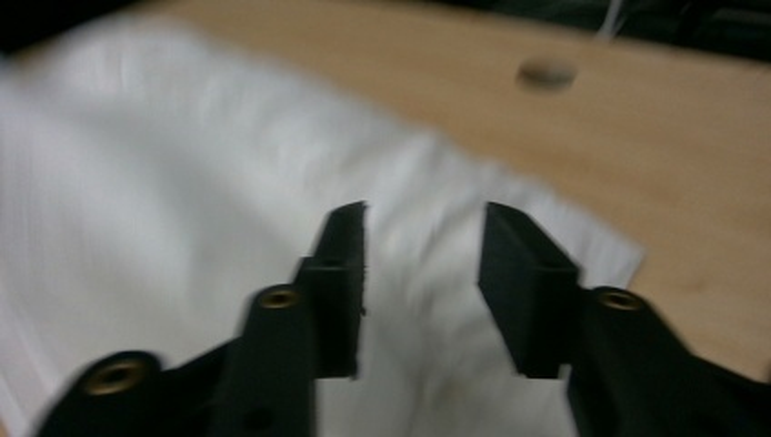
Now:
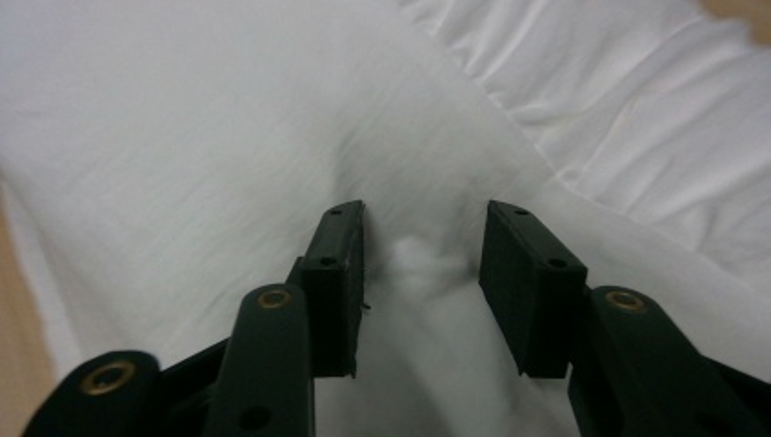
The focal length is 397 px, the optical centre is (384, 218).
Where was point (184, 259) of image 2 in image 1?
[41, 301]
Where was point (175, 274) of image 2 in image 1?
[35, 310]
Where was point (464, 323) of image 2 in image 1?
[205, 293]
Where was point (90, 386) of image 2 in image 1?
on the gripper
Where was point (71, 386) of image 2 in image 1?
on the gripper
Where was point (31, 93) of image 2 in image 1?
out of view
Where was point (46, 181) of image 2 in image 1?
out of view
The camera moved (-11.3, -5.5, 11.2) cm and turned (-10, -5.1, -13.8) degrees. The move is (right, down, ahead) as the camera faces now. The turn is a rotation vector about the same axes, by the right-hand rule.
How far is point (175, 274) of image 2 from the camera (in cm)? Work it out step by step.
Same point in image 1: (35, 310)
Lens distortion: small
With the camera's turn undone = (35, 310) rotated by (10, 5.1, 13.8) degrees = (92, 161)
Shift in y = 161 − 274 = -113 px
Pixels from centre = 161 − 218 = -57 px
Depth = (focal length × move down − pixels from centre × move ahead) ÷ shift = (397 × (-5.5) − (-57) × 11.2) ÷ (-113) = (-2183.5 − (-638.4)) ÷ (-113) = -1545.1 ÷ (-113) = 13.7 cm
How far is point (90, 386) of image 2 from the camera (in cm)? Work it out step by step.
Same point in image 1: it moves with the camera, so can't triangulate
Depth ≈ 5.5 cm
